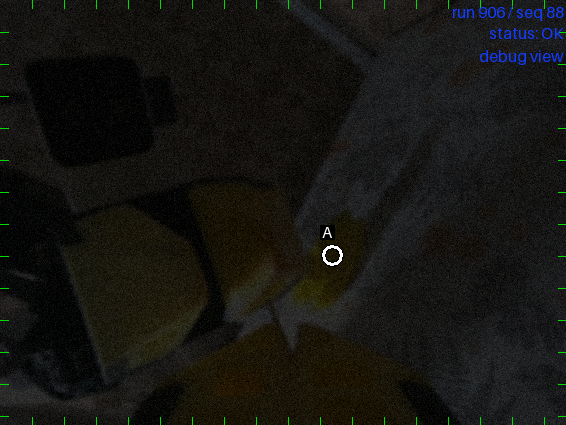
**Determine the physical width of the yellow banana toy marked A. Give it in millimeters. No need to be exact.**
63 mm

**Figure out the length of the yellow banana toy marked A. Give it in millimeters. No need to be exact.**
134 mm

